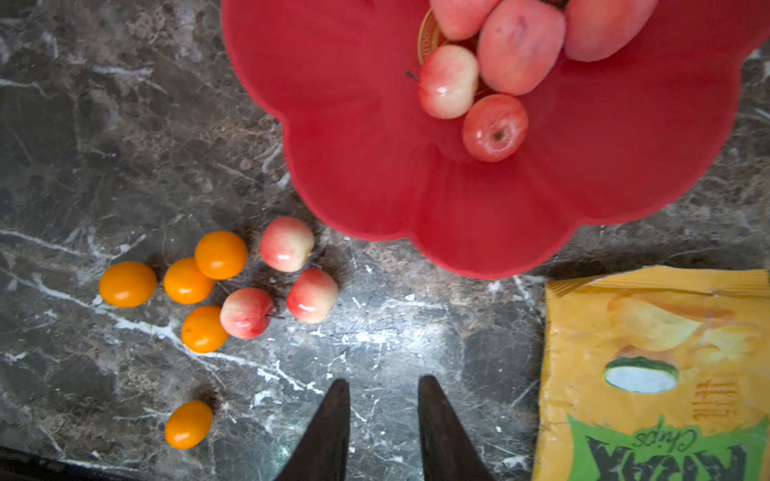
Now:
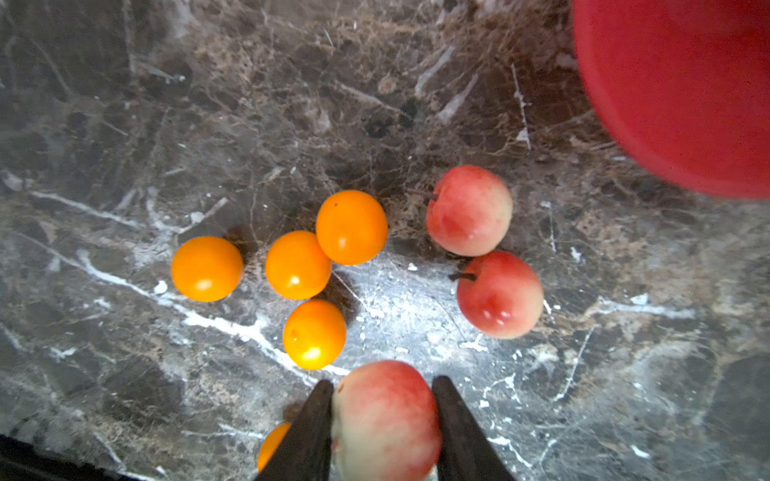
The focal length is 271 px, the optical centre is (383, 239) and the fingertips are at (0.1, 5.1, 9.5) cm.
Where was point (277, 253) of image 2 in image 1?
[172, 272]
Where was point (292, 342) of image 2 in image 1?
[187, 335]
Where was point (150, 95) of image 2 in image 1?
[92, 165]
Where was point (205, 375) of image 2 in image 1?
[132, 367]
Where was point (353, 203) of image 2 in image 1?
[221, 239]
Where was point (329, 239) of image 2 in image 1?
[205, 263]
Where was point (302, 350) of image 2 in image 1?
[195, 340]
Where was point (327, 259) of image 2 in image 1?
[205, 276]
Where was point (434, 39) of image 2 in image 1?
[270, 139]
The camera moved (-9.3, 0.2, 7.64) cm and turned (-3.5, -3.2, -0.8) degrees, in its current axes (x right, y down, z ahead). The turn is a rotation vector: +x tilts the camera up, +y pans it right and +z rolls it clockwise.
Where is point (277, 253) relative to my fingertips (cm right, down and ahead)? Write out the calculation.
Same point in image 1: (172, 272)
Lens distortion: small
Corrected for the turn = (172, 272) rotated by (3.5, 3.2, 0.8) degrees = (196, 252)
Shift in x = 196 - 277 = -81 px
Pixels from centre = 196 - 383 = -187 px
Depth = (focal length * move right - pixels from centre * move ahead) / shift = (271 * (-9.3) - (-187) * 7.64) / (-81) = (-2520.3 - (-1428.68)) / (-81) = -1091.62 / (-81) = 13.5 cm
Right of the camera = (x - centre x) * depth / focal length = (277 - 383) * 13.5 / 271 = -5.3 cm
Down from the camera = (y - centre y) * depth / focal length = (253 - 239) * 13.5 / 271 = 0.7 cm
Offset = (right, down, depth) - fingertips = (-5.3, 0.7, 13.5) - (0.1, 5.1, 9.5) = (-5.4, -4.4, 4.0) cm
Is that point where the fingertips would close? no
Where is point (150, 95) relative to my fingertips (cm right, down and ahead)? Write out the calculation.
Same point in image 1: (92, 165)
Lens distortion: small
Corrected for the turn = (92, 165) rotated by (3.5, 3.2, 0.8) degrees = (119, 148)
Shift in y = 148 - 95 = 53 px
Pixels from centre = 148 - 239 = -91 px
Depth = (focal length * move down - pixels from centre * move ahead) / shift = (271 * 0.2 - (-91) * 7.64) / 53 = (54.2 - (-695.24)) / 53 = 749.44 / 53 = 14.1 cm
Right of the camera ~ -12.2 cm
Down from the camera ~ -7.0 cm
Offset = (right, down, depth) - fingertips = (-12.2, -7.0, 14.1) - (0.1, 5.1, 9.5) = (-12.3, -12.1, 4.6) cm
Is that point where the fingertips would close? no
